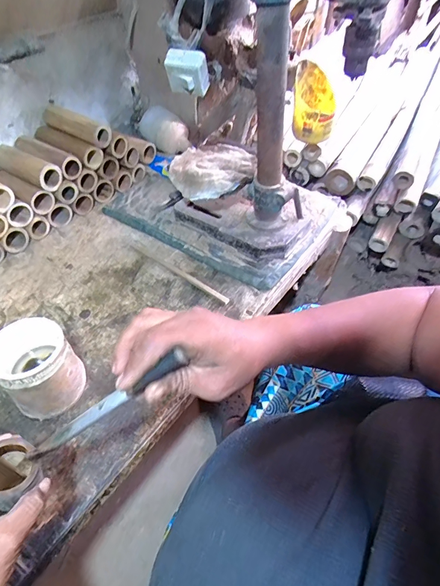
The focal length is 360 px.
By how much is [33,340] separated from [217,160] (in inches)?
18.51

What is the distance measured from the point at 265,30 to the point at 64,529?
27.79 inches

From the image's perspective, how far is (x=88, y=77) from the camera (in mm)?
906

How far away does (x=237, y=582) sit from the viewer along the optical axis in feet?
0.882

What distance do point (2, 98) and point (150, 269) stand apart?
19.55 inches

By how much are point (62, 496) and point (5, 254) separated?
1.696 ft

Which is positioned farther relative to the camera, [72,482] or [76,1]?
[76,1]

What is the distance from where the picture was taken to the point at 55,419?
1.769 feet

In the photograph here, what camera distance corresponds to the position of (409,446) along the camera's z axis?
10.77 inches

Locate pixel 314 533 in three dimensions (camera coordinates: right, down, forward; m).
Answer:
(0.071, 0.181, 0.271)

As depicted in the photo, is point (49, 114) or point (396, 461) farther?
point (49, 114)

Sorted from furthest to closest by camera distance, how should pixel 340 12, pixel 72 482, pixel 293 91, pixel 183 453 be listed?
pixel 183 453
pixel 293 91
pixel 72 482
pixel 340 12

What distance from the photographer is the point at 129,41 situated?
92.4 cm

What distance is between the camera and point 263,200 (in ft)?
2.288

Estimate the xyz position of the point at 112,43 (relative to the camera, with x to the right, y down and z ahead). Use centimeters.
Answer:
(-27.4, -63.7, 91.8)

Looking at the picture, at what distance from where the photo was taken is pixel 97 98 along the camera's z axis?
94.0 centimetres

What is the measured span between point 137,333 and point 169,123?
80.0 cm

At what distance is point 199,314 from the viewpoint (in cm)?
29.5

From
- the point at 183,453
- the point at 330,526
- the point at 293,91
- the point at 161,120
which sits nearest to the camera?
the point at 330,526

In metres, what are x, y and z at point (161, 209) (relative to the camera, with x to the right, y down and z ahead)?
(-0.141, -0.201, 0.863)

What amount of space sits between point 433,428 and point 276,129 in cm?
50.0

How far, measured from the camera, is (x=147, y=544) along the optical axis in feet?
2.881

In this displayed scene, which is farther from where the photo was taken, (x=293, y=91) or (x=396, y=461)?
(x=293, y=91)
